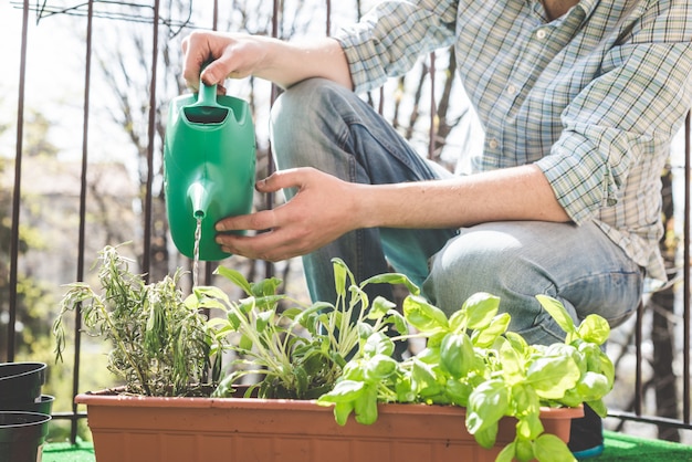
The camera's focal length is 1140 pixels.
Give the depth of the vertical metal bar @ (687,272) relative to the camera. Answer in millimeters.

Somewhere near 1914 millimeters.

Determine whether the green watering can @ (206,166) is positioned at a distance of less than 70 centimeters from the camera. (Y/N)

N.

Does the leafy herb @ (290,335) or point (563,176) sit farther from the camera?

Point (563,176) is the farther one.

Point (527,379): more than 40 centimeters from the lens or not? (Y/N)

Y.

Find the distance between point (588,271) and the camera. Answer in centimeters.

I'd estimate 145.1 centimeters.

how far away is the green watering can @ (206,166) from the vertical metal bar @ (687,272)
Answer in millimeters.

It comes to 954 millimeters.

